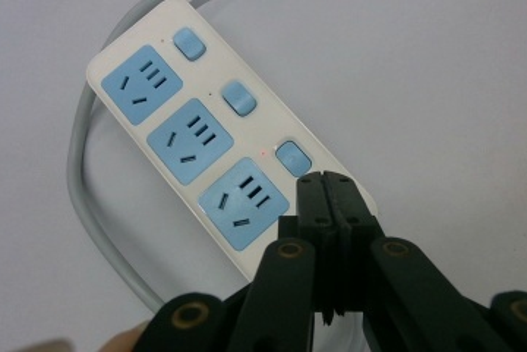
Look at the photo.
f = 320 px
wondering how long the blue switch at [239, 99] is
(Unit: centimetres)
The true length of the blue switch at [239, 99], not its pixel size, is 1.9 cm.

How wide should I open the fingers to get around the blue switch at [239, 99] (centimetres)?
To fit around the blue switch at [239, 99], the fingers should spread 1.2 cm.

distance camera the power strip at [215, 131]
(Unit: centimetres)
The estimated depth of the power strip at [215, 131] from the camera is 15.9 cm.

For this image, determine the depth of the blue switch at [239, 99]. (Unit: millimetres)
From the lens, the blue switch at [239, 99] is about 160 mm away.

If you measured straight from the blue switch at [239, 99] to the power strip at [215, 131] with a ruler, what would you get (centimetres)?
The distance separating the blue switch at [239, 99] and the power strip at [215, 131] is roughly 2.0 cm.

